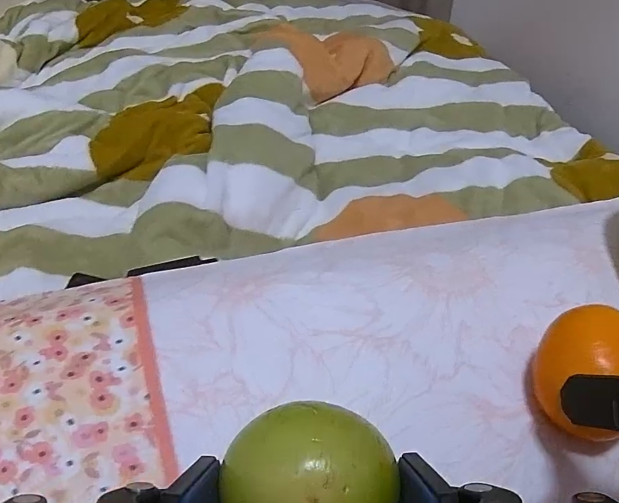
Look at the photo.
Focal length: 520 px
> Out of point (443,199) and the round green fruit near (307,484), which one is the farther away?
Point (443,199).
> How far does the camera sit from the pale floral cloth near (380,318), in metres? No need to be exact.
0.23 metres.
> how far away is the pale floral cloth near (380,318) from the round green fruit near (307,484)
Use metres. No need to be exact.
0.12 metres.
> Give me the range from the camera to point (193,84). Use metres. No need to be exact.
0.70 metres.
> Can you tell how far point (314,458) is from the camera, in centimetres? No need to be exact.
12 centimetres.
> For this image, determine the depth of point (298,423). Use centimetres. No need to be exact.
13 centimetres.
